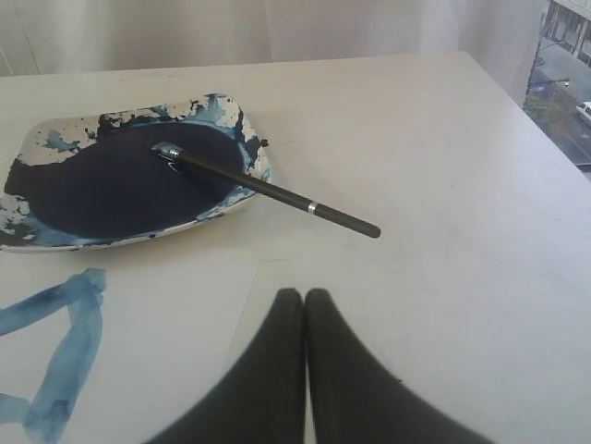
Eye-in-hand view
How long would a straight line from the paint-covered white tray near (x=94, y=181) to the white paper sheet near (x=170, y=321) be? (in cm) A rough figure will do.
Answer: Somewhere around 20 centimeters.
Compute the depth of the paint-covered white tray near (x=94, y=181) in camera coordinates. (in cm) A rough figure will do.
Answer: Roughly 45 centimeters.
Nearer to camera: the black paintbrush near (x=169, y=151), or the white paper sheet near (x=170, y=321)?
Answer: That would be the white paper sheet.
